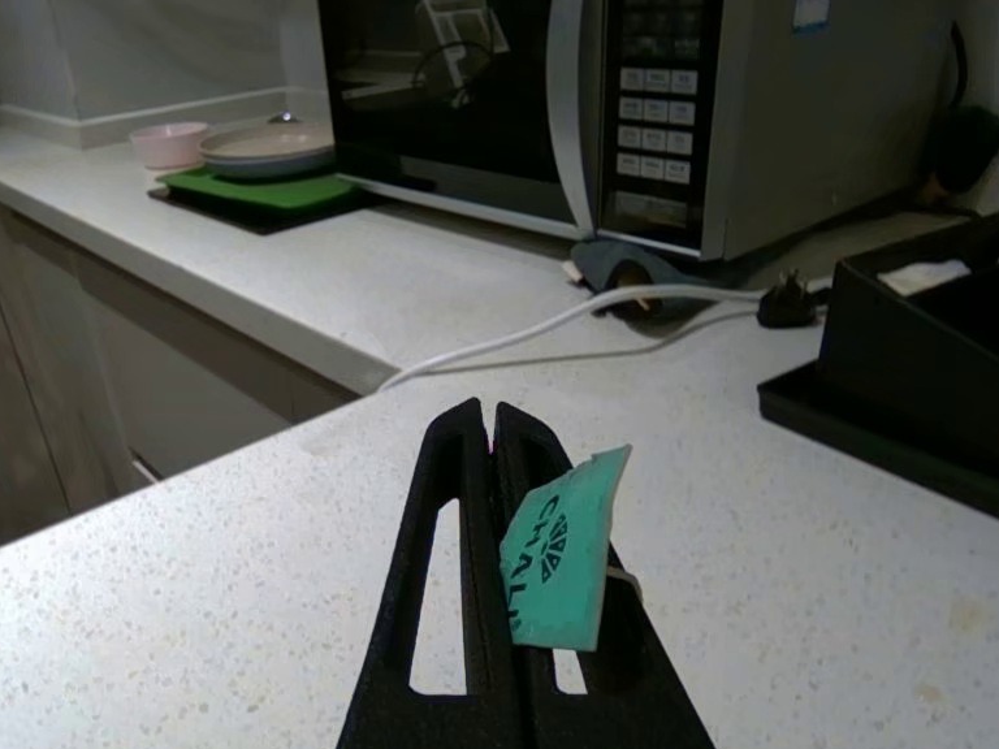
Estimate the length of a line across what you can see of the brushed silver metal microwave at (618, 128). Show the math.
Actual size ≈ 56.3 cm
Edge pixels: (334, 128), (929, 128)
Size in the image = 929 - 334 = 595 px
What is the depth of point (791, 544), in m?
0.39
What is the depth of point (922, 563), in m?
0.37
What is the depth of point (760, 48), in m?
0.56
